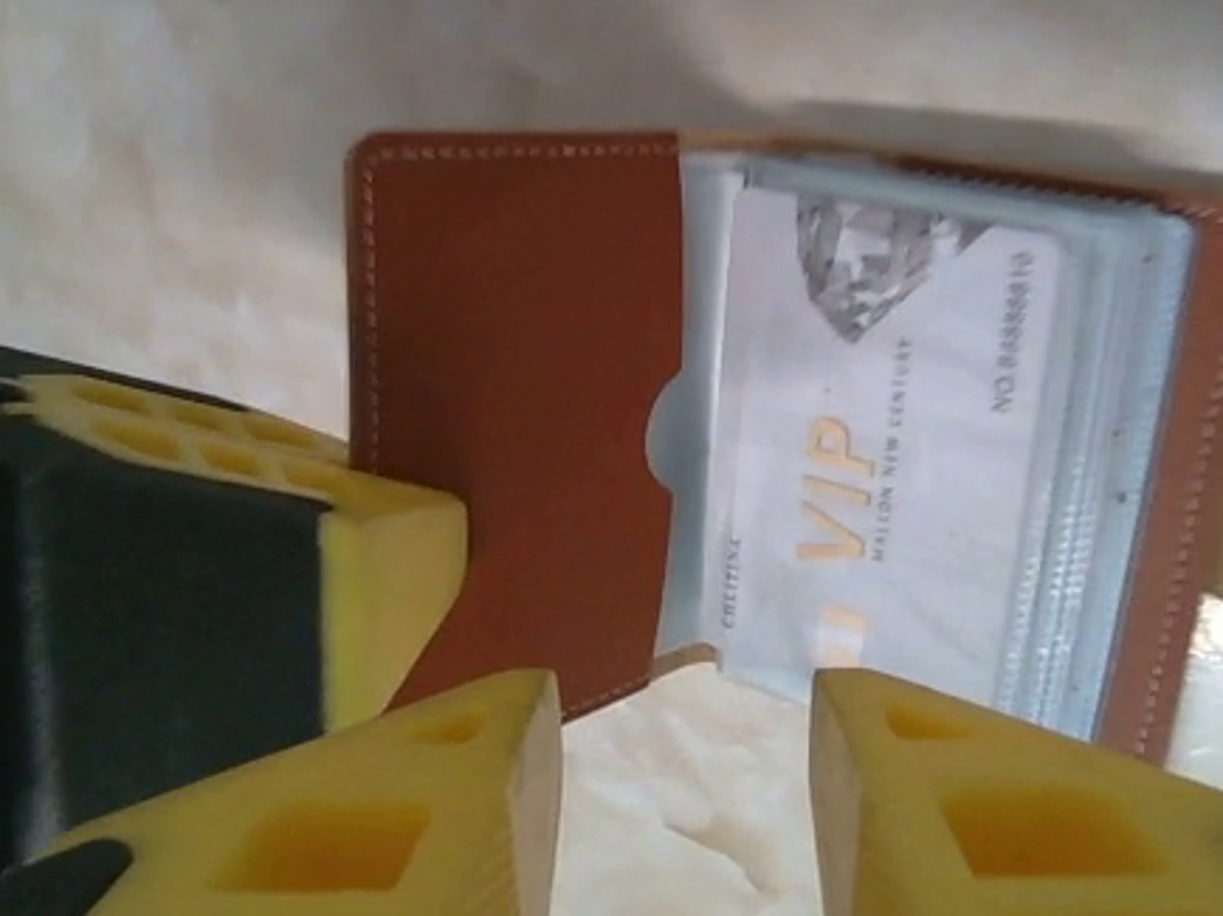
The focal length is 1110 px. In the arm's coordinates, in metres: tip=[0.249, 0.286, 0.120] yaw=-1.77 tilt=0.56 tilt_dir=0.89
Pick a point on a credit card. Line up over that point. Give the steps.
Credit card: at (891, 432)
Spot straight below the gripper: (980, 415)
Error right in the image ~ -0.015 m
Error up in the image ~ -0.004 m
Image right, in the arm's axes = (cos(yaw), sin(yaw)) = (cos(-1.77), sin(-1.77)) = (-0.198, -0.980)
Image up, in the arm's axes = (-sin(yaw), cos(yaw)) = (0.980, -0.198)
Move = error right * image right + error up * image up = -0.015 * (-0.198, -0.980) + (-0.004) * (0.980, -0.198) = (-0.001, 0.015) m
Target = tip + move = (0.249, 0.286) + (-0.001, 0.015) = (0.248, 0.301) m
Length of the move = sqrt((-0.001)**2 + 0.015**2) = 0.015 m
Already lined up (within 0.02 m)? 0.015 < 0.02, so yes
